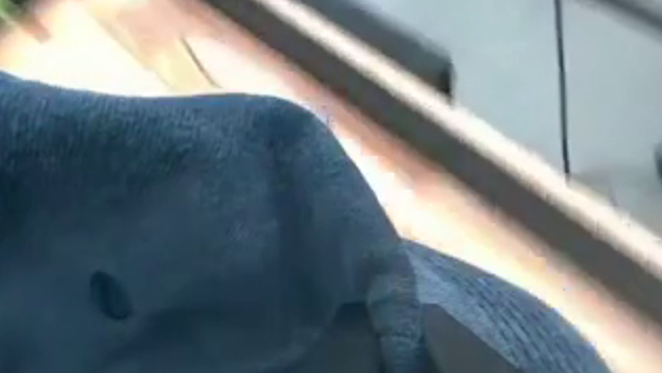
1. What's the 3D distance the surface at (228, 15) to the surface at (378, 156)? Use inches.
6.9 in.
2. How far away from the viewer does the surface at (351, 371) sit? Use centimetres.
7.9 cm.
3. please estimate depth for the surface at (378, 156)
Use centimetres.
41.3 cm.
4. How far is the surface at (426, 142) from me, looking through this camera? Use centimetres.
40.6 cm.
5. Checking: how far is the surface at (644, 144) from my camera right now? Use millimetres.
1329 mm.
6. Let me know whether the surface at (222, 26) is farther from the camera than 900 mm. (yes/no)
No.
